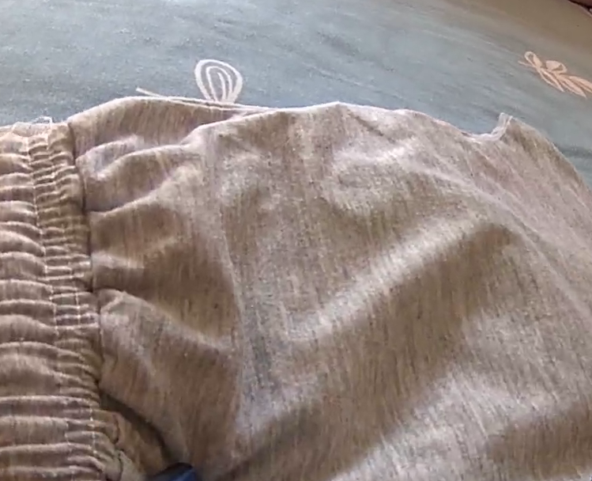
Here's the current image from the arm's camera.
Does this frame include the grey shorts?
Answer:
yes
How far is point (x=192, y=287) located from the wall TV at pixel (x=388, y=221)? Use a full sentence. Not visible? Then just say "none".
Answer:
none
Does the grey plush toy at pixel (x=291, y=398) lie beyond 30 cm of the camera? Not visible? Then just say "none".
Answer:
none
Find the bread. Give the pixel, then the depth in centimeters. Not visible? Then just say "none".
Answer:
none
